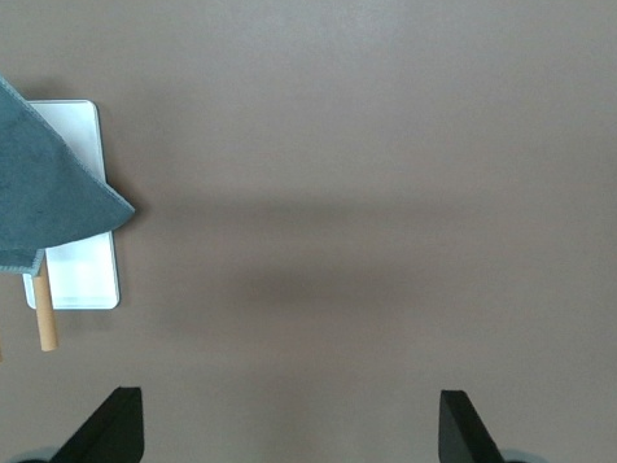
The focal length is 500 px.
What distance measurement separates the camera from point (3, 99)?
432 mm

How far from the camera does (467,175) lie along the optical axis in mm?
547

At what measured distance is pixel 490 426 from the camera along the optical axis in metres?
0.63

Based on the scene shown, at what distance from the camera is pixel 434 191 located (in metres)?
0.55

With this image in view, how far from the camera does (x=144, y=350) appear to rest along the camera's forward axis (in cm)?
62.2

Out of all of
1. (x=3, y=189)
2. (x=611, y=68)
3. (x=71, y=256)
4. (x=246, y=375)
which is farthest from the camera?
(x=246, y=375)

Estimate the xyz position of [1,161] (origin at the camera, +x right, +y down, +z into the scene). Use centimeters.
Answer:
(-26.7, -6.1, 44.1)

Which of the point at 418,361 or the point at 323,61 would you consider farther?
the point at 418,361

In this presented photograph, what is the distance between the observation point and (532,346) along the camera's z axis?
23.69 inches

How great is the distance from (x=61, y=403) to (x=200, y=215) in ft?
1.01

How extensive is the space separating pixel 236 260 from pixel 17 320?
0.28 meters

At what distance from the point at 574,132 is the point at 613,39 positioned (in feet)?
0.33

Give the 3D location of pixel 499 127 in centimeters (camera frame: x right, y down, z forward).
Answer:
(20.7, -11.2, 53.1)

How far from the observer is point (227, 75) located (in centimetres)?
52.8

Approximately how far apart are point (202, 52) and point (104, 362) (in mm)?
389

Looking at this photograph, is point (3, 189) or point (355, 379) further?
point (355, 379)

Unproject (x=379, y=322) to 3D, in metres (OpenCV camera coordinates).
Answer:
(0.084, 0.107, 0.600)

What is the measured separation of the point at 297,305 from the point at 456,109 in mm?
286

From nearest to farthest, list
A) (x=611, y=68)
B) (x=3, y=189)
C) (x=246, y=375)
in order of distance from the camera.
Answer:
(x=3, y=189) < (x=611, y=68) < (x=246, y=375)

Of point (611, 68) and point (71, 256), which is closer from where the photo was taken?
point (611, 68)

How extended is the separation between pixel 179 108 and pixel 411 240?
29.5 cm

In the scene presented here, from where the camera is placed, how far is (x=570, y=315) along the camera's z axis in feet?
1.93

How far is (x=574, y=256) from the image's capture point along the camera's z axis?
56.8 cm
